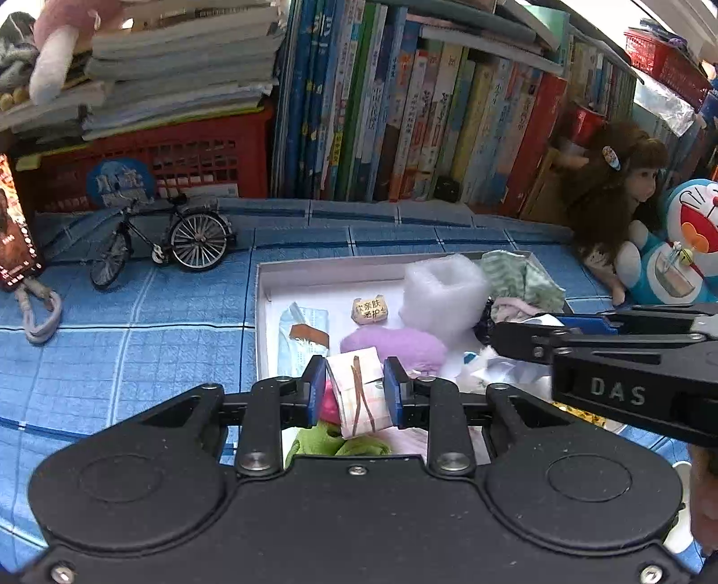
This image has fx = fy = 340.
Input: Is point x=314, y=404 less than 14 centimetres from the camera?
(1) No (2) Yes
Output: (2) Yes
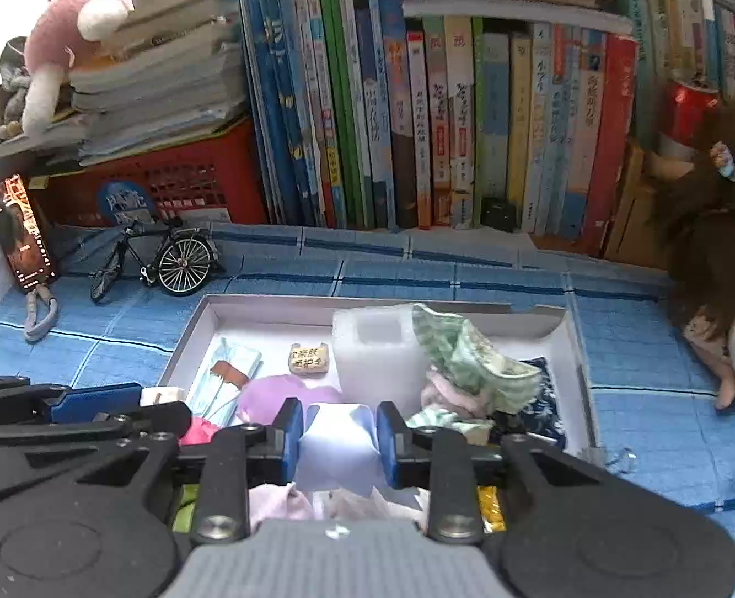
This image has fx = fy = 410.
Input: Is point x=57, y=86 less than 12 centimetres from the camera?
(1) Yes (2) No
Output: (2) No
